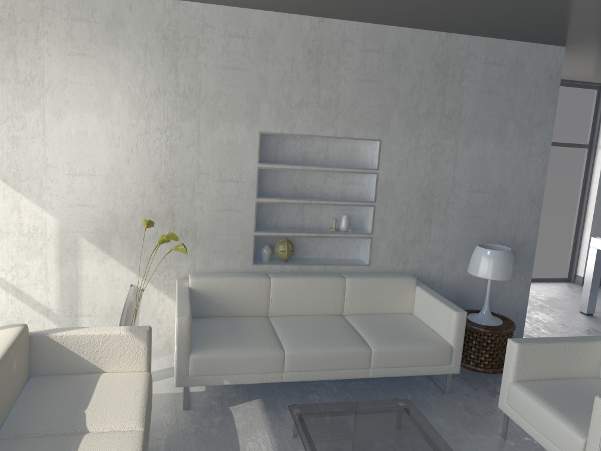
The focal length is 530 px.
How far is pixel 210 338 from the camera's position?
3.32 m

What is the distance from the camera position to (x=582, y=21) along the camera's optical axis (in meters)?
3.34

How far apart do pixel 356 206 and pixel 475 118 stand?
3.87ft

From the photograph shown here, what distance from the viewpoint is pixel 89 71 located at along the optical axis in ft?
11.4

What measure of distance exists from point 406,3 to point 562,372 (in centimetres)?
238

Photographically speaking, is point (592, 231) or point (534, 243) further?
point (592, 231)

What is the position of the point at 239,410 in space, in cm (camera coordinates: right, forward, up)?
(-37, 322, -113)

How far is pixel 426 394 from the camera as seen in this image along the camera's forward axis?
3581mm

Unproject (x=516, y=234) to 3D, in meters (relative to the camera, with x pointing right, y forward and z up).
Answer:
(1.82, 4.43, -0.07)

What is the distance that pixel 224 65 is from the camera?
365 centimetres

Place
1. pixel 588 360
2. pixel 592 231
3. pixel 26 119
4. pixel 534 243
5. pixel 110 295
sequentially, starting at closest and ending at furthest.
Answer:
pixel 588 360 < pixel 26 119 < pixel 110 295 < pixel 534 243 < pixel 592 231

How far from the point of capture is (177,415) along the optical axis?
3.12 m

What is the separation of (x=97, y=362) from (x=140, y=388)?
12.8 inches

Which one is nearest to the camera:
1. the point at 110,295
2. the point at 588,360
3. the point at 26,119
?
the point at 588,360

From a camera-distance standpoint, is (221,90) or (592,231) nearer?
(221,90)

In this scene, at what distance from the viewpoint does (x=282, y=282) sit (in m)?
3.79

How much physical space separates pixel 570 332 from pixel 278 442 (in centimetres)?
336

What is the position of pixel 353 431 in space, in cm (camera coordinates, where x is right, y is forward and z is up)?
(27, 273, -107)

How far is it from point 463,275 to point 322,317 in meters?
1.34

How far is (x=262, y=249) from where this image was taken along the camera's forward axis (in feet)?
13.3

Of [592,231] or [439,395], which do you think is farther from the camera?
[592,231]

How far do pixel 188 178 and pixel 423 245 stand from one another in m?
1.92

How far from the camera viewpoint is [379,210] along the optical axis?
162 inches
